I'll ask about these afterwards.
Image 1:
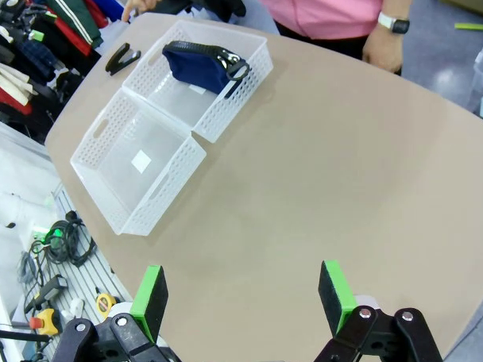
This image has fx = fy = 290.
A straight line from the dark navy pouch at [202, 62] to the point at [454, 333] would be 61 cm long.
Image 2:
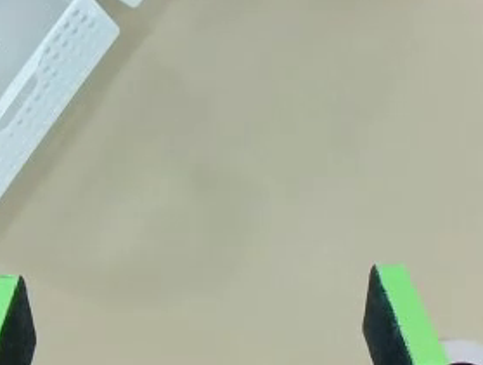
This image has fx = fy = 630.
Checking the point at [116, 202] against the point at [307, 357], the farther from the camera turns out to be the point at [116, 202].
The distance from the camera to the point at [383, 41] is 42 cm.
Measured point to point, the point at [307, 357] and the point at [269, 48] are 22 cm apart.
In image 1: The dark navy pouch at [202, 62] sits 52 cm from the camera.
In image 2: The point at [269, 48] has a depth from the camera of 45 cm.
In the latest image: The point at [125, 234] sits 46 cm from the camera.
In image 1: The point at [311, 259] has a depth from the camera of 38 cm.
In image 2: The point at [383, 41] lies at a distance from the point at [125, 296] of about 26 cm.
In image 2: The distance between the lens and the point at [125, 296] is 45 cm.
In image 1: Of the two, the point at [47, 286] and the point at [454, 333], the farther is the point at [47, 286].
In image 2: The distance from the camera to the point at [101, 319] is 45 cm.
